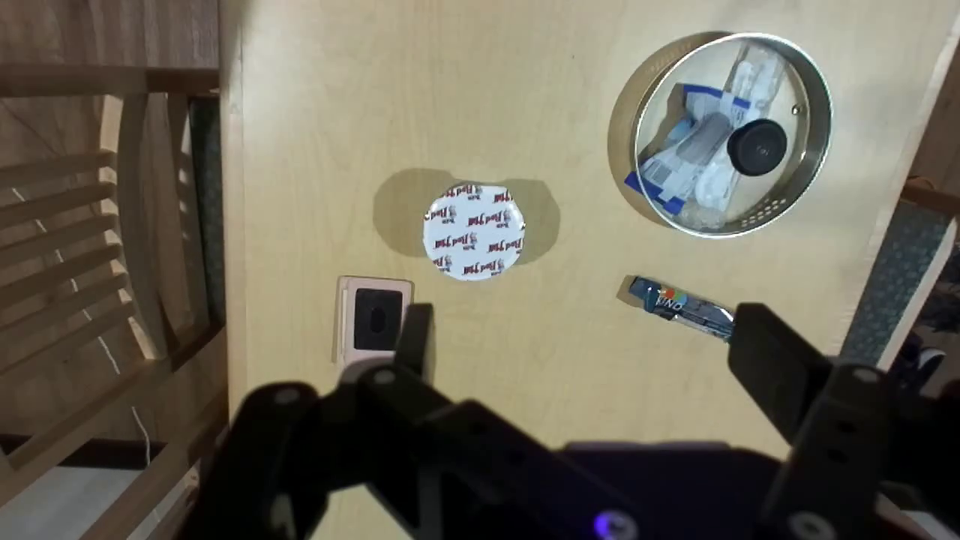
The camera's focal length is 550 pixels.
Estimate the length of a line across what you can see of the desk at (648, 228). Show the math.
Physical span ~ 73.4 cm
Edges: (228, 228), (884, 228)
Span in the image = 884 - 228 = 656 px
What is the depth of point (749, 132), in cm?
51.0
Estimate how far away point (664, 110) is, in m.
0.575
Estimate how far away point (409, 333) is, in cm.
13.7
